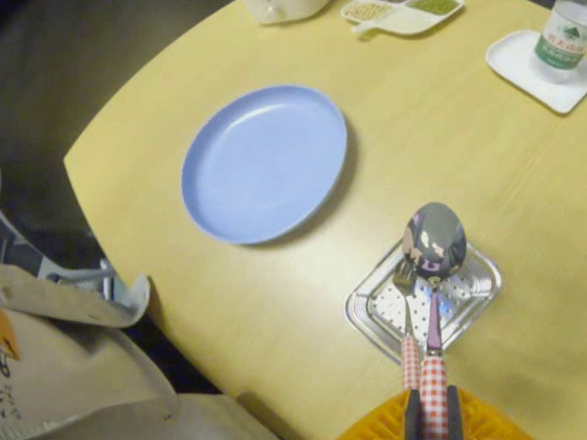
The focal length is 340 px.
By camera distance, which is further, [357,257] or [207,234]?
[207,234]

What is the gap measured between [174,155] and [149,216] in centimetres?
10.3

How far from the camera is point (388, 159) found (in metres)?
0.36

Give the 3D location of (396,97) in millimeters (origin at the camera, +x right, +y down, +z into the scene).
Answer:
(108, -171, 377)

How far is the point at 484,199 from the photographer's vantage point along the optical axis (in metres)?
0.31

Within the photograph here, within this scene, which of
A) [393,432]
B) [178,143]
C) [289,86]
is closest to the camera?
[393,432]

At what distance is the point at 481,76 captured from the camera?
345mm

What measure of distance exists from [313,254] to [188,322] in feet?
0.63

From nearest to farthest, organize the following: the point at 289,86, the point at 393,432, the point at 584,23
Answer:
the point at 393,432 < the point at 584,23 < the point at 289,86

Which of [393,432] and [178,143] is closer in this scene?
[393,432]

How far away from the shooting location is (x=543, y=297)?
25.9 cm

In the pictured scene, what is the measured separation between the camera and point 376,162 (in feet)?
1.19

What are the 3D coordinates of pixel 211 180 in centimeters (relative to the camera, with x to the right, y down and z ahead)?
(-10.5, -5.7, 42.0)

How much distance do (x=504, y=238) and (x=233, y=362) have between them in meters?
0.34

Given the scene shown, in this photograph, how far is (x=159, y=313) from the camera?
0.43 meters

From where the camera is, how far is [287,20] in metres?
0.48

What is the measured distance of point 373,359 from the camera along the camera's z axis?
1.007ft

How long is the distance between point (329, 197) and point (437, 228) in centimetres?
19.8

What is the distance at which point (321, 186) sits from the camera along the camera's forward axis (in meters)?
0.36

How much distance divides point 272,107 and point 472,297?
34.0 centimetres

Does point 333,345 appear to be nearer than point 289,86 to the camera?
Yes

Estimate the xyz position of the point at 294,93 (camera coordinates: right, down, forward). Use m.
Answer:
(-0.012, -0.172, 0.393)

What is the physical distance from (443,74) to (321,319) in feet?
1.17
